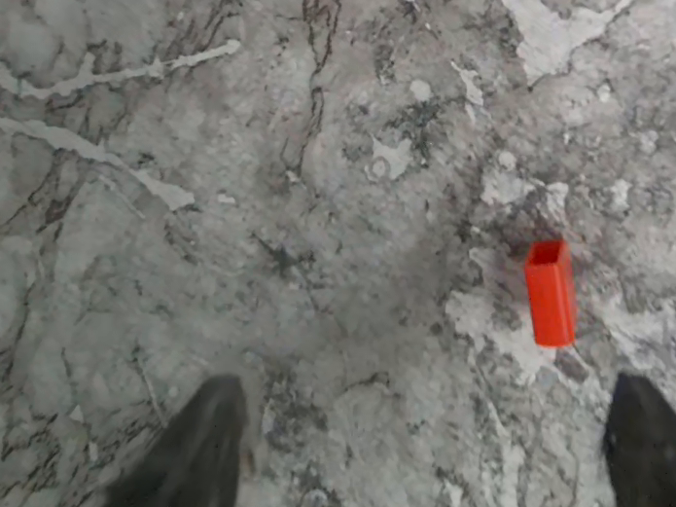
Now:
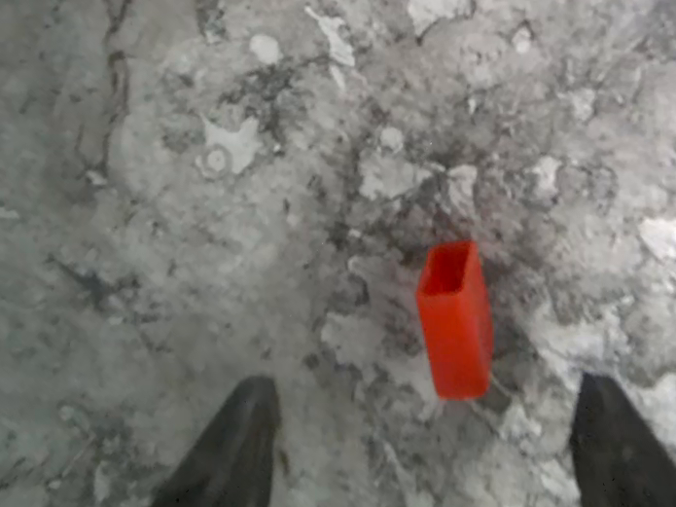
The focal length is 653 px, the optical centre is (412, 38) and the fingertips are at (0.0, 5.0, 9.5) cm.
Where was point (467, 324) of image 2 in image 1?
[559, 305]
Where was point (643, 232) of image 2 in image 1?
out of view
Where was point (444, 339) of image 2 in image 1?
[542, 315]
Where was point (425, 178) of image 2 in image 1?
[530, 190]
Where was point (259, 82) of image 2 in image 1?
[414, 113]
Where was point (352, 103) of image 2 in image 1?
[479, 132]
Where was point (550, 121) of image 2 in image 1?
[623, 152]
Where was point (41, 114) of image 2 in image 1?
[260, 128]
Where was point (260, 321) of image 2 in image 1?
[400, 294]
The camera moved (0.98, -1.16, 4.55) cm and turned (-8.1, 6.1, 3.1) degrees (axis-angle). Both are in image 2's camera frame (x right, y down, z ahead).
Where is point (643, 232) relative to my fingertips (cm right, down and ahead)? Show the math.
Match in image 1: out of view, so can't triangulate
Depth ~ 10.5 cm
Right of the camera ~ 3.7 cm
Down from the camera ~ 2.9 cm
From the fingertips = (right, down, depth) - fingertips = (3.7, 2.9, 10.5) - (0.0, 5.0, 9.5) = (3.7, -2.1, 1.0) cm
Would the fingertips close on that exact spot? no
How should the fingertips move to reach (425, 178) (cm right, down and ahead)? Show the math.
Match in image 1: (530, 190)
Lens distortion: small
Corrected for the turn = (530, 190) rotated by (8.1, -6.1, -3.1) degrees = (463, 89)
Parallax in y = 89 - 178 = -89 px
Pixels from centre = 89 - 38 = 51 px
Depth = (focal length * move down - pixels from centre * move ahead) / parallax = (653 * (-1.16) - 51 * 4.55) / (-89) = (-757.48 - 232.05) / (-89) = -989.53 / (-89) = 11.1 cm
Right of the camera ~ 0.2 cm
Down from the camera ~ 2.2 cm
From the fingertips = (right, down, depth) - fingertips = (0.2, 2.2, 11.1) - (0.0, 5.0, 9.5) = (0.2, -2.8, 1.6) cm
Would the fingertips close on that exact spot? no
